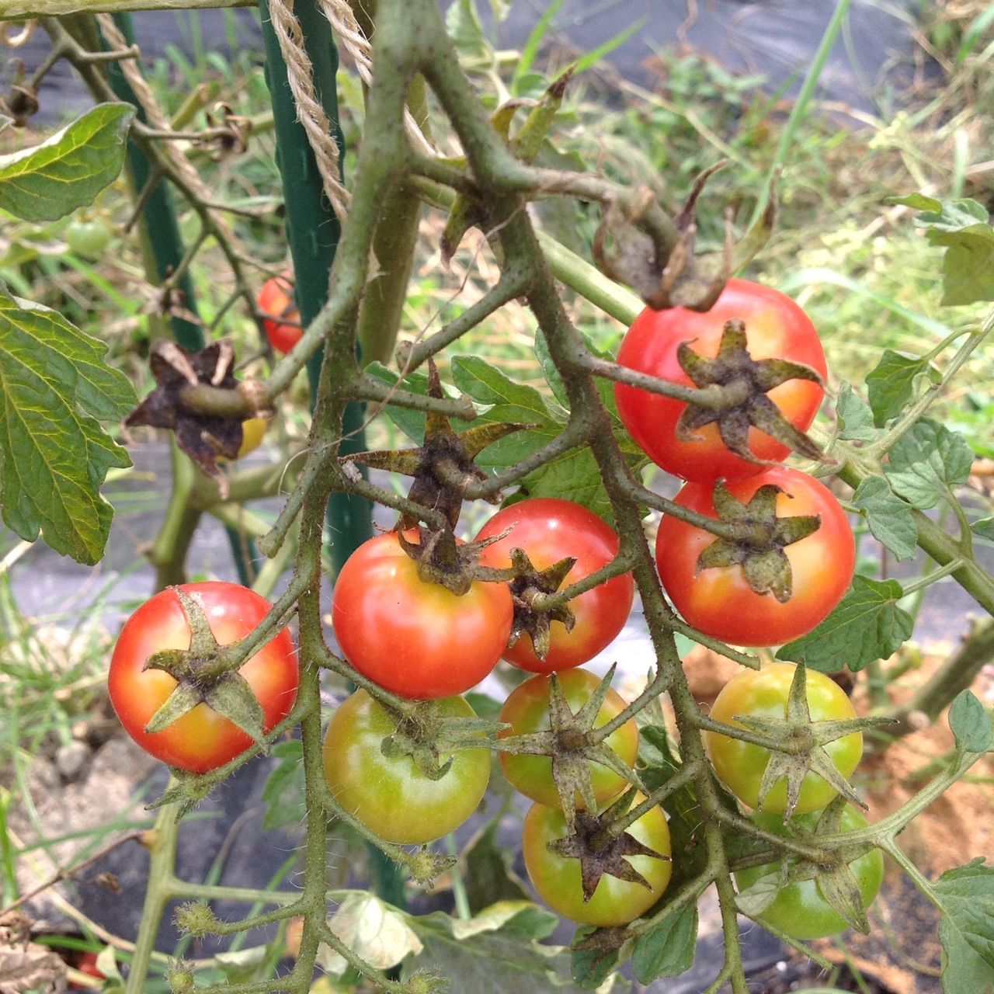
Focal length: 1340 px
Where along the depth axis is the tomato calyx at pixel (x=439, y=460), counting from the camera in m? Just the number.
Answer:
0.186
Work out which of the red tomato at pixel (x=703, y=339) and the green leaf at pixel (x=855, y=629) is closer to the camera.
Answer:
red tomato
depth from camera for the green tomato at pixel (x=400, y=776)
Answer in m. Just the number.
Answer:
0.218
